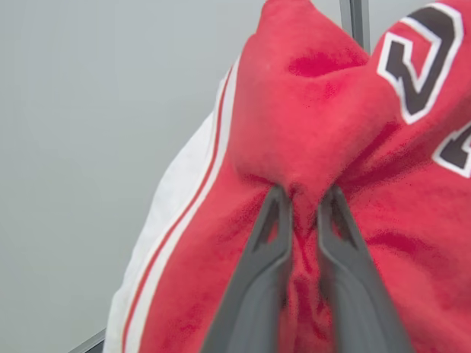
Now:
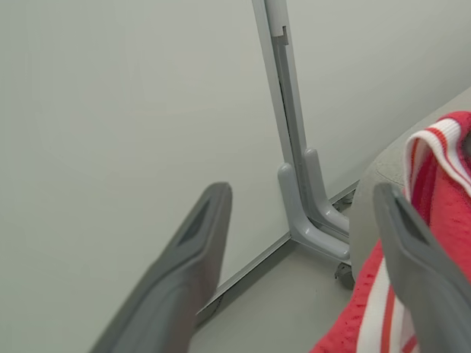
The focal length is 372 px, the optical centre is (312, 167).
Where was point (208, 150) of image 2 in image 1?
hidden
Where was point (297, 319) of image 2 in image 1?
hidden
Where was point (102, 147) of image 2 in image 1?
[186, 67]
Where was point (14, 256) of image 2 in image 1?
[110, 162]
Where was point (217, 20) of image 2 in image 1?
out of view
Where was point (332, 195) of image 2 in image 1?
hidden
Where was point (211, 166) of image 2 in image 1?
hidden
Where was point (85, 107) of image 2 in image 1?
[173, 26]
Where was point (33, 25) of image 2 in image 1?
out of view
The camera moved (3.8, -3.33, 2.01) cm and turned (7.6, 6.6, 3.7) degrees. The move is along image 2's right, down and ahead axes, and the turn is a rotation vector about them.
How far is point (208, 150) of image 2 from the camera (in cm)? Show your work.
Match in image 1: hidden, so can't triangulate
Depth by eye ≈ 62.9 cm
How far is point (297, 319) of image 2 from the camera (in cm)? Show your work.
Match in image 1: hidden, so can't triangulate
Depth by eye ≈ 72.1 cm
